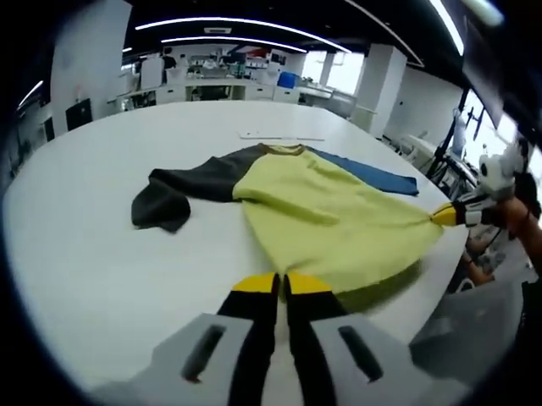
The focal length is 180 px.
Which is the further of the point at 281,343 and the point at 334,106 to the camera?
the point at 334,106

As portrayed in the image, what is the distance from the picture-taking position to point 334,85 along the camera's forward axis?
509.3 centimetres

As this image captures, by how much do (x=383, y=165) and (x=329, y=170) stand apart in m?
0.32

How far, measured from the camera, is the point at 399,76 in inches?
116.06

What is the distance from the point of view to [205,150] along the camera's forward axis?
1.318ft

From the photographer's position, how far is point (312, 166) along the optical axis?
397mm

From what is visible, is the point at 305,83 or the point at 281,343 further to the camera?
the point at 305,83

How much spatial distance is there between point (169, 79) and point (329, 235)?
98.05 inches

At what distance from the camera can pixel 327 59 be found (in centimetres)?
480.9

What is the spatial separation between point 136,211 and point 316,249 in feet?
0.87

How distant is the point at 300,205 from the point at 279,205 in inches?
1.22

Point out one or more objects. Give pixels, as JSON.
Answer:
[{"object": "garment", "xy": [330, 211]}]

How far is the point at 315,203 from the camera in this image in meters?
0.28

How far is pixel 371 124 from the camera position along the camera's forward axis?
3.55 m

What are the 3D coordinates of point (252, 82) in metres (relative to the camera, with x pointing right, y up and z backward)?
(-0.382, 1.736, -2.228)

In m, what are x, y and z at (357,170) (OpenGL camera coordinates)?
(0.219, 0.080, -0.456)

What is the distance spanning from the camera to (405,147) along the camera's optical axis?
97.40 inches

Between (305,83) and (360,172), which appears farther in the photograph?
(305,83)
